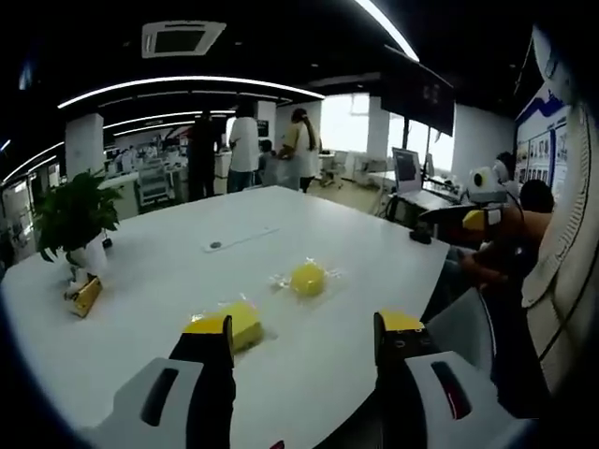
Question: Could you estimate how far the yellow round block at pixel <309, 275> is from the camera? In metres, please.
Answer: 0.453 m.

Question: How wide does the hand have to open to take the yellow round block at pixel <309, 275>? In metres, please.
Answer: 0.080 m.

